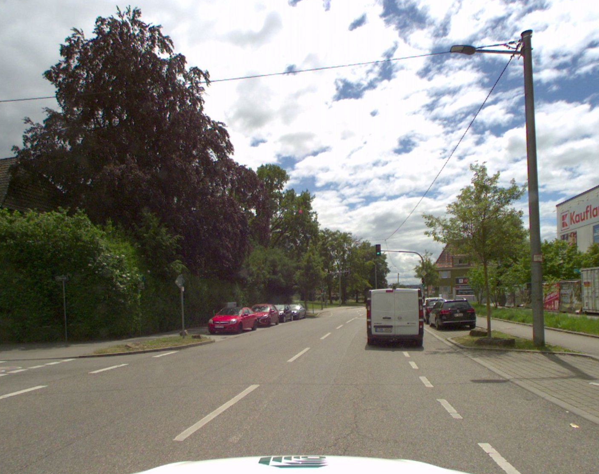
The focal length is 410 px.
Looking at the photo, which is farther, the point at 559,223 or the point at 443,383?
the point at 559,223

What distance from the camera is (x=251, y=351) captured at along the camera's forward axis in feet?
40.7

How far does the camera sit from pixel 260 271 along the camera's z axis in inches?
1443

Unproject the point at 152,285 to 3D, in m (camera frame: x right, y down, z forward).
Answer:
(-7.70, 2.51, 21.15)

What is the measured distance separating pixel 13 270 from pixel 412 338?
1608cm

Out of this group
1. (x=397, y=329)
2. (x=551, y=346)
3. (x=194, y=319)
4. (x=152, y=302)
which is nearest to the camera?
(x=551, y=346)

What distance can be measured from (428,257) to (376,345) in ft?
90.3

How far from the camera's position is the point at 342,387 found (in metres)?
7.12

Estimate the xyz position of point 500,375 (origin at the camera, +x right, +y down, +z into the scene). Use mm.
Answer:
(4037, 2754, 8086)

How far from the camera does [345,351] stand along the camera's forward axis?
12.2m

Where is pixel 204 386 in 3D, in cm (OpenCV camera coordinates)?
(-178, 273, 727)

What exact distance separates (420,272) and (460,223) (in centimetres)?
2205

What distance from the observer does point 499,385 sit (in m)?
7.12

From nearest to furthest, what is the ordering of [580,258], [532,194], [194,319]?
1. [532,194]
2. [194,319]
3. [580,258]

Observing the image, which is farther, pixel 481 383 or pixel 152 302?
pixel 152 302

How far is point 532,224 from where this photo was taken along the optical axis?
1187 cm

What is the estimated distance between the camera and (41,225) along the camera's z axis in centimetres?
1719

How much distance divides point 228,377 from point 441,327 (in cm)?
1581

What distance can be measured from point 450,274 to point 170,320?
6487cm

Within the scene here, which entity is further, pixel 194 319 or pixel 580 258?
pixel 580 258

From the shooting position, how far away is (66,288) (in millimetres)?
17331

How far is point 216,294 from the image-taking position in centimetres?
2876

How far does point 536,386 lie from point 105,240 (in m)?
18.1
